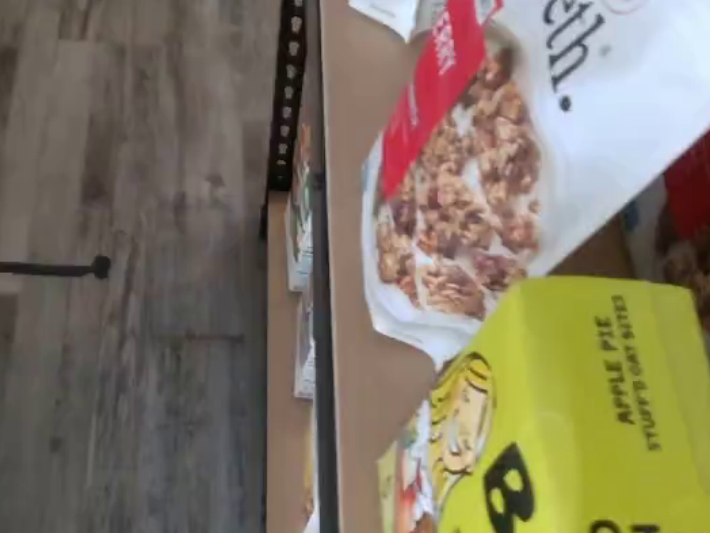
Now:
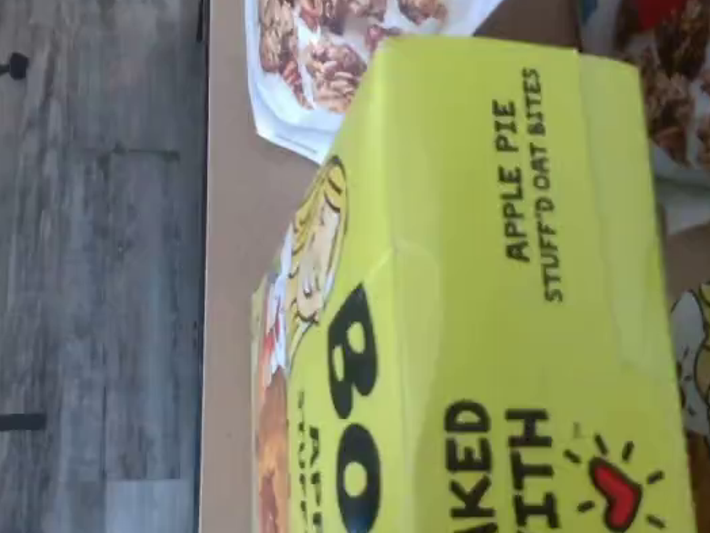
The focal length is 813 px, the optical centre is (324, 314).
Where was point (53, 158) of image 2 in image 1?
[131, 346]
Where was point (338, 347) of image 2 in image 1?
[495, 489]
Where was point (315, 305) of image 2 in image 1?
[465, 461]
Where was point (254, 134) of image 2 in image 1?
[370, 330]
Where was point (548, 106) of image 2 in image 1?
[633, 319]
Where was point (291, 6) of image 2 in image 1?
[409, 237]
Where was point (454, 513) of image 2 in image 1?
out of view
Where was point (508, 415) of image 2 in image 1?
[633, 529]
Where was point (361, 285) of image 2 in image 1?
[514, 443]
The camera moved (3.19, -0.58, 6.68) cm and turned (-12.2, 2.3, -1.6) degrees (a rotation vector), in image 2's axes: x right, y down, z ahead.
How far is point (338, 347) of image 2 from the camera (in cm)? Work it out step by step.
Same point in image 1: (495, 489)
Lens distortion: small
Corrected for the turn = (495, 489) rotated by (12.2, -2.3, 1.6) degrees = (455, 317)
Parallax in x = 455 − 338 = 117 px
Pixels from centre = 455 − 324 = 131 px
Depth = (focal length × move right − pixels from centre × move ahead) ÷ parallax = (813 × 3.19 − 131 × 6.68) ÷ 117 = (2593.47 − 875.08) ÷ 117 = 1718.39 ÷ 117 = 14.7 cm
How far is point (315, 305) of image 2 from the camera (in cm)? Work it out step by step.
Same point in image 1: (465, 461)
Lens distortion: small
Corrected for the turn = (465, 461) rotated by (12.2, -2.3, 1.6) degrees = (428, 289)
Parallax in x = 428 − 315 = 113 px
Pixels from centre = 428 − 324 = 104 px
Depth = (focal length × move right − pixels from centre × move ahead) ÷ parallax = (813 × 3.19 − 104 × 6.68) ÷ 113 = (2593.47 − 694.72) ÷ 113 = 1898.75 ÷ 113 = 16.8 cm
